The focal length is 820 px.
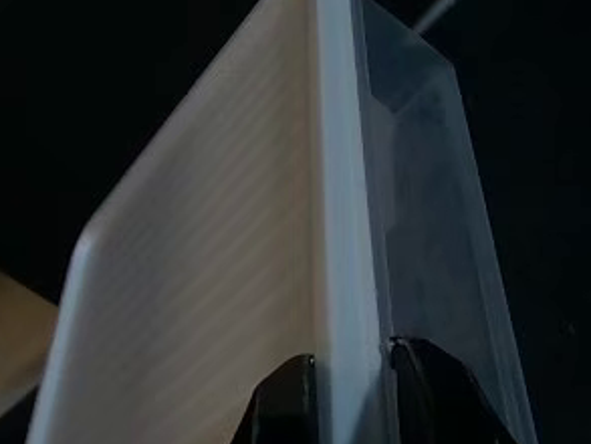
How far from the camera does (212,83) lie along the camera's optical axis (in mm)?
239

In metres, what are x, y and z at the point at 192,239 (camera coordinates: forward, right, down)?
(0.211, -0.027, 0.004)

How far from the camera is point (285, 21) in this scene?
20.9 centimetres

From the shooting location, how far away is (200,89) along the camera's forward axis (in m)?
0.25

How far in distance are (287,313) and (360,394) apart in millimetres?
47

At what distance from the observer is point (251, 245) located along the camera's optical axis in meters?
0.18

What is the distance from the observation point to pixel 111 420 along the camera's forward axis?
0.21 meters

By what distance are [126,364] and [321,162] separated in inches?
4.10

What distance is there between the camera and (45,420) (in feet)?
0.85

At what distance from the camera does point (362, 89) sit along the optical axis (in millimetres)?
168

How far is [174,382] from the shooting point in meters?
0.19

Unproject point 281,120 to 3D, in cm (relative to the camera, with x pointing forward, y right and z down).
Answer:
(19.1, -0.4, -2.4)

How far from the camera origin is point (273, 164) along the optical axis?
0.18 meters

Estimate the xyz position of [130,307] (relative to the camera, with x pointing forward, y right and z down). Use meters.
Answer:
(0.235, -0.048, 0.025)
